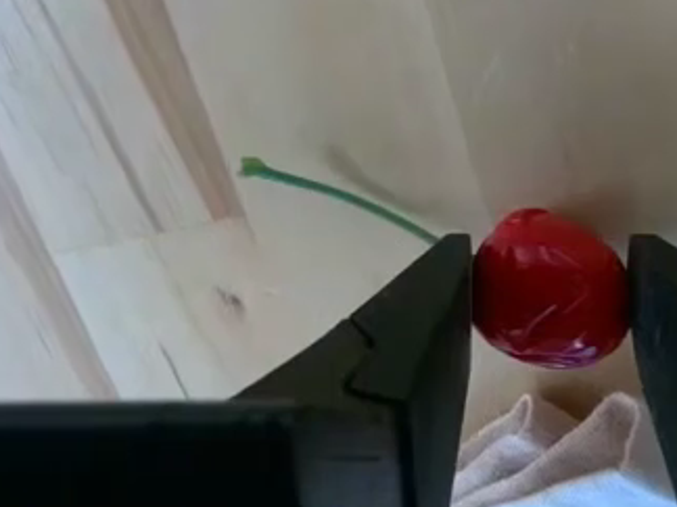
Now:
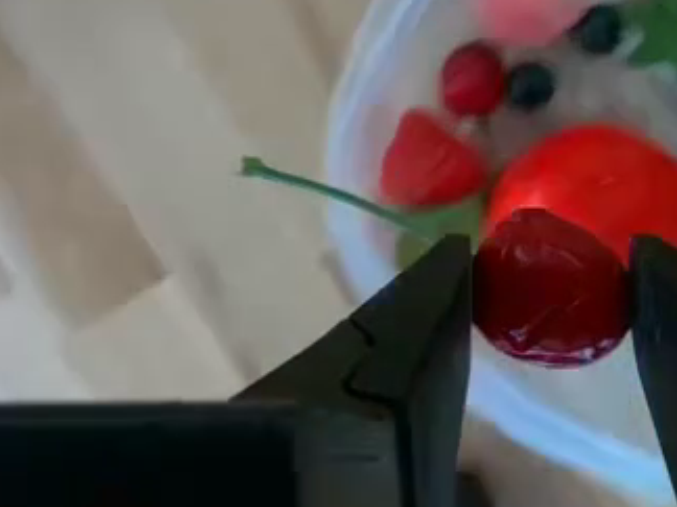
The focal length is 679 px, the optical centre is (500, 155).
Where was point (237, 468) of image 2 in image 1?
on the gripper
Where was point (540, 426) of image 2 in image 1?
out of view
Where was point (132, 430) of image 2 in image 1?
on the gripper
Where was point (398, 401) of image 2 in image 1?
on the gripper
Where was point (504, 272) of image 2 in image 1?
on the gripper
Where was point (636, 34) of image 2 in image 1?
out of view
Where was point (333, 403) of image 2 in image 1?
on the gripper
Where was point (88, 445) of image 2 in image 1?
on the gripper
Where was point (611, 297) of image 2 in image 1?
on the gripper
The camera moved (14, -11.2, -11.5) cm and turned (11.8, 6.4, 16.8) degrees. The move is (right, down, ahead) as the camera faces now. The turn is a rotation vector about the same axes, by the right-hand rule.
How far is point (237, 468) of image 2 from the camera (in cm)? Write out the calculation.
In image 1: it moves with the camera, so can't triangulate
Depth by eye: about 3.5 cm
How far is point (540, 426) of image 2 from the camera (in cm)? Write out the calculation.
In image 1: out of view, so can't triangulate
Depth by eye: about 23.0 cm
